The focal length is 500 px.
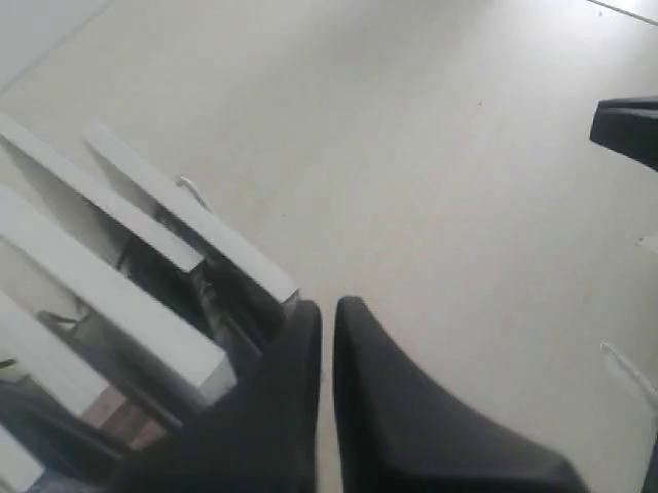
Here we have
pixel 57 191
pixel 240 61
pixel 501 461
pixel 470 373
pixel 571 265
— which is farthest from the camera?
pixel 240 61

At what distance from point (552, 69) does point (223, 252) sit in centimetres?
48.3

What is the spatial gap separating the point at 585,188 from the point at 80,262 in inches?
17.22

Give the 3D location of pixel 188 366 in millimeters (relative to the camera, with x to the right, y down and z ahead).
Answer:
(-55, 57, 203)

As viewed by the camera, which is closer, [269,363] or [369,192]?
[269,363]

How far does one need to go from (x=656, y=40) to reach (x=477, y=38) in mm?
198

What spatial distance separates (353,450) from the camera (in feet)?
0.281

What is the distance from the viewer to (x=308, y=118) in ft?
1.757

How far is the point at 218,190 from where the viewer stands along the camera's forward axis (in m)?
0.495

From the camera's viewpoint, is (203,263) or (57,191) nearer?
(203,263)

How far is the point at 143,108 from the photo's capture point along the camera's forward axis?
55.0cm

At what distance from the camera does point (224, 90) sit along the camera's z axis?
0.559 m

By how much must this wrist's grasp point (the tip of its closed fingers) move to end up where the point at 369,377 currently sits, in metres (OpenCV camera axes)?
(0.005, -0.008, -0.040)

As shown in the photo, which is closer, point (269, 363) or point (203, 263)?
point (269, 363)

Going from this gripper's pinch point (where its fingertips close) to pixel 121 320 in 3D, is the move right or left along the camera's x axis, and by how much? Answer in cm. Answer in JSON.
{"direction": "left", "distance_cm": 8.7}

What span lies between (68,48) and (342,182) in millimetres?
374

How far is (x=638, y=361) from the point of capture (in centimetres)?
40.1

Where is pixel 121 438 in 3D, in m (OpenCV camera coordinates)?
(-0.094, 0.098, 0.233)

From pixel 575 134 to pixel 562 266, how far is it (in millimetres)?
152

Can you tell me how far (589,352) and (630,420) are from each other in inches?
2.12

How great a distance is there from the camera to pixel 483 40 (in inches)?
22.93

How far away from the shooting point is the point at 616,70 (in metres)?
0.553

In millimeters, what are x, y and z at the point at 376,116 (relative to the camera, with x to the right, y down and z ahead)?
(52, -113, 533)

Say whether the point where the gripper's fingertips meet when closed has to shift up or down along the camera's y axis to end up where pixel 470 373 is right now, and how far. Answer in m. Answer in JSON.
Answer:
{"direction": "down", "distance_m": 0.086}

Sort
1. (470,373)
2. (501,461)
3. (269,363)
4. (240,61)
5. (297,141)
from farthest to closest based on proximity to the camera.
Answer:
(240,61)
(297,141)
(470,373)
(269,363)
(501,461)

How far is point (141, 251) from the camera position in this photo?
0.822ft

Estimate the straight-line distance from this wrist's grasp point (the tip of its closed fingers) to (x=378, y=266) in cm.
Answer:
33.2
